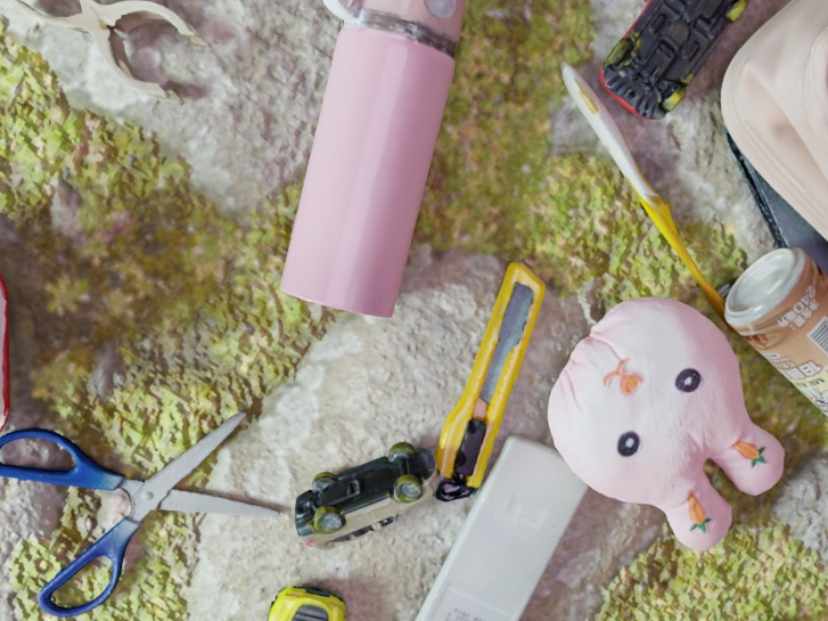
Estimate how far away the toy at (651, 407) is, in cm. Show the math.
Opposite edges: (595, 323), (767, 490)
True span across the view ≈ 14.4 cm
Span in the image = sqrt((767 - 595)^2 + (490 - 323)^2) = 240 px
Focal length ≈ 1050 px
Distance = focal length * true span / span in the image = 1050 * 14.4 / 240 = 63.0 cm
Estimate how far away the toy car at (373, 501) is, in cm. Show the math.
Opposite edges: (294, 523), (435, 467)
True span across the view ≈ 9.0 cm
Span in the image = sqrt((435 - 294)^2 + (523 - 467)^2) = 152 px
Distance = focal length * true span / span in the image = 1050 * 9.0 / 152 = 62.2 cm
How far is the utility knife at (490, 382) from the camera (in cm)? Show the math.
Opposite edges: (525, 265), (446, 501)
True span across the view ≈ 14.9 cm
Span in the image = sqrt((525 - 446)^2 + (501 - 265)^2) = 249 px
Distance = focal length * true span / span in the image = 1050 * 14.9 / 249 = 62.8 cm
